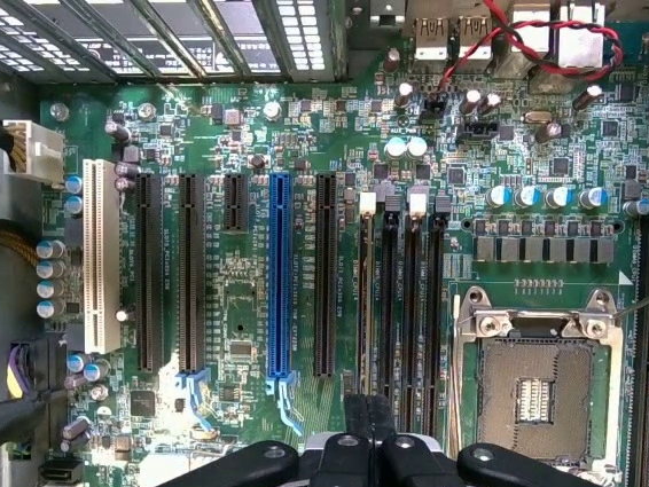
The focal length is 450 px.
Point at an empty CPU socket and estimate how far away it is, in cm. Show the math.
Location: (536, 395)
Opposite edges: (482, 396), (590, 402)
Size in pixels = sqrt((590 - 482)^2 + (402 - 396)^2) = 108 px
Physical size: about 4.8 cm
Depth = focal length * physical size / size in pixels = 450 * 4.8 / 108 = 20.0 cm
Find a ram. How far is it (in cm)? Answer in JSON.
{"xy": [367, 298], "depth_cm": 20.3}
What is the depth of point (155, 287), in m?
0.20
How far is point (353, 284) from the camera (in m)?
0.20
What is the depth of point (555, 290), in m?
0.20
